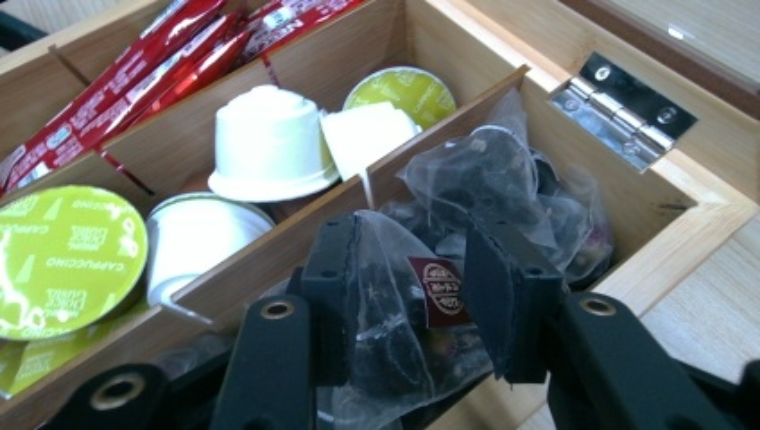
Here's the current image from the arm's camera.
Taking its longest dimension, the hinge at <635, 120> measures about 0.037 metres.
